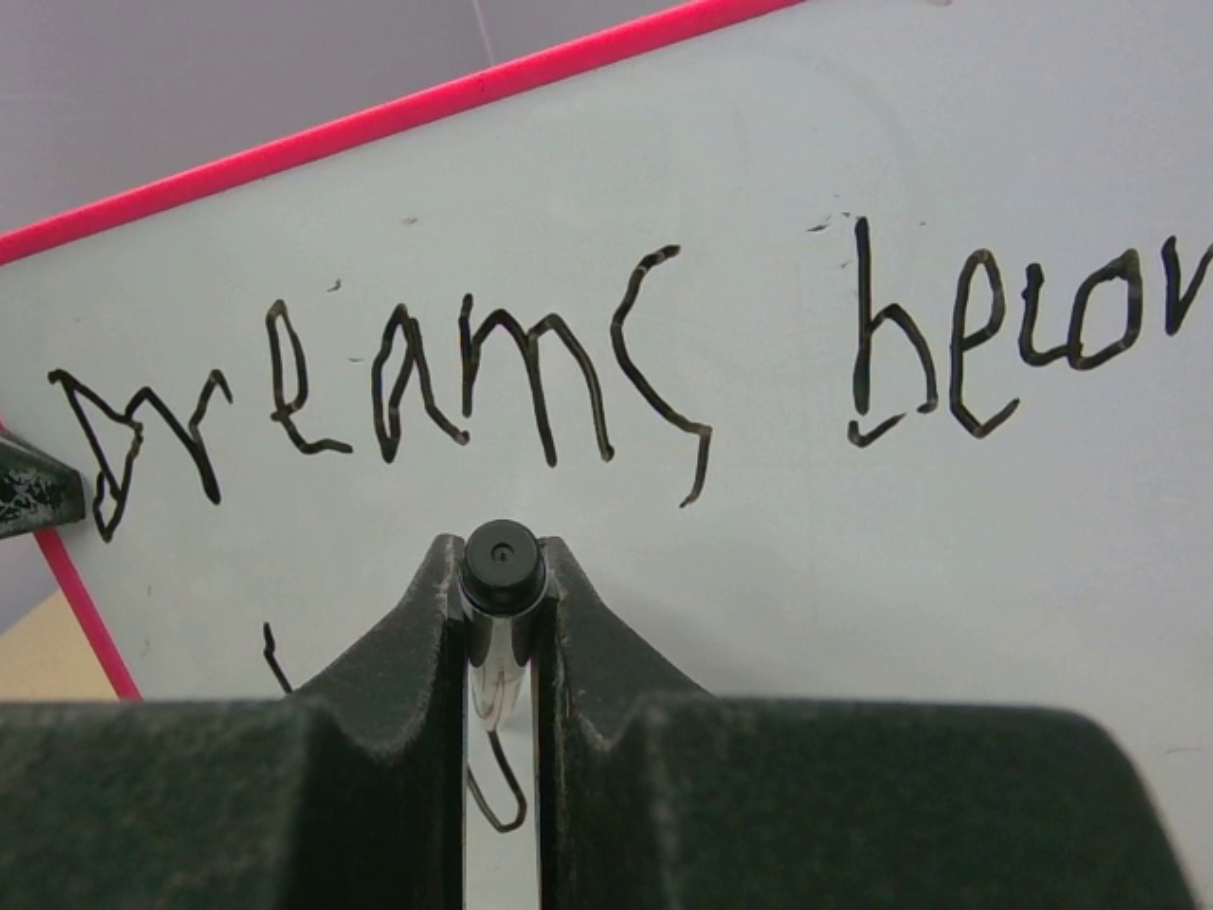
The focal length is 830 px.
- object width the small black cap: 0.013 meters.
- which nearer the small black cap vs the whiteboard: The small black cap.
